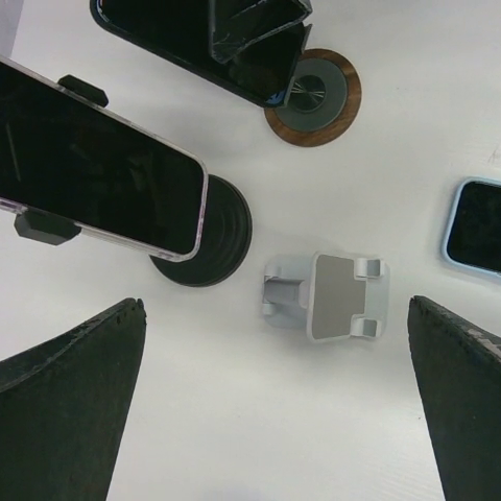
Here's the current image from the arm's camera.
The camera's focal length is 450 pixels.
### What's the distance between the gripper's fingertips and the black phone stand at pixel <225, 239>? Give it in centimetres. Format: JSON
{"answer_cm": 28.2}

